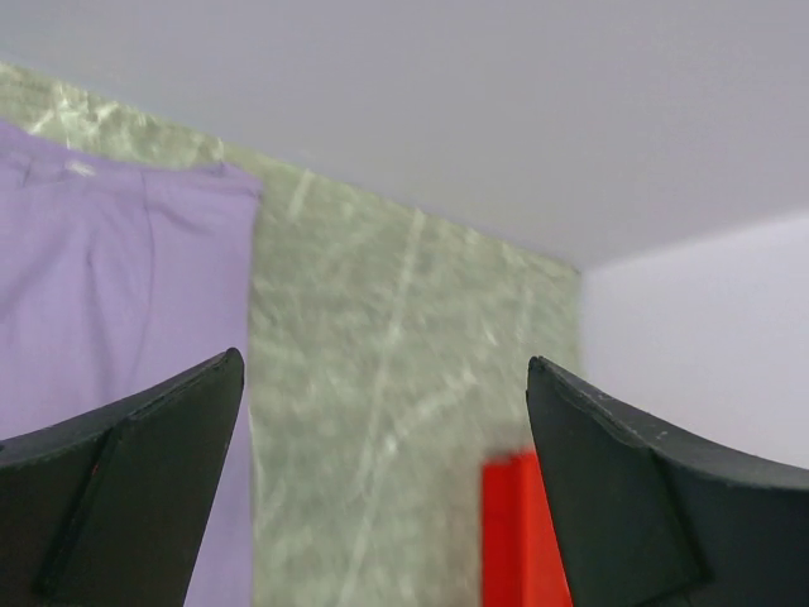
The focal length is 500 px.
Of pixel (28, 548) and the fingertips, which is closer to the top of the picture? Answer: The fingertips are closer to the top edge than pixel (28, 548).
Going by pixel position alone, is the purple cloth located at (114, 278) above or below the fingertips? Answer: In the photo, the purple cloth located at (114, 278) is above the fingertips.
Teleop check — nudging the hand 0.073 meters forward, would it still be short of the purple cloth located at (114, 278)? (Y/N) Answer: Y.
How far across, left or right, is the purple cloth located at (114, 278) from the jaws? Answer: Roughly 21.4 centimeters left for the purple cloth located at (114, 278).
